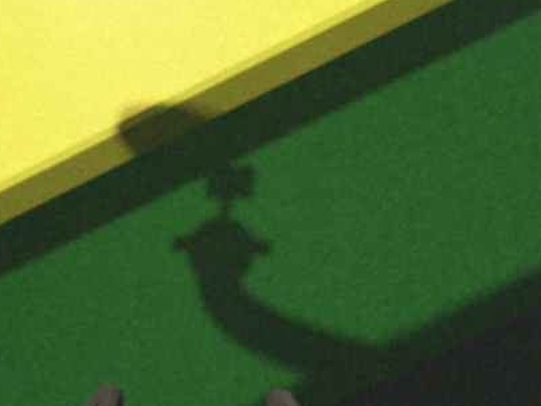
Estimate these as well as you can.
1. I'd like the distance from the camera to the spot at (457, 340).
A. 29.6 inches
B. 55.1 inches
A
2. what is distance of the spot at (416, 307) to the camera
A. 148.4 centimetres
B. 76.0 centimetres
B
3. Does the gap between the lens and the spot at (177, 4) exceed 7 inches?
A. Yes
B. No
B
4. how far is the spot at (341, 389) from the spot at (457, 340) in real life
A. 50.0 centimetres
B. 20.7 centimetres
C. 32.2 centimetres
B
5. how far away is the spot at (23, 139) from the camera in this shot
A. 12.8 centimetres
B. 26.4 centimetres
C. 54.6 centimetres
A
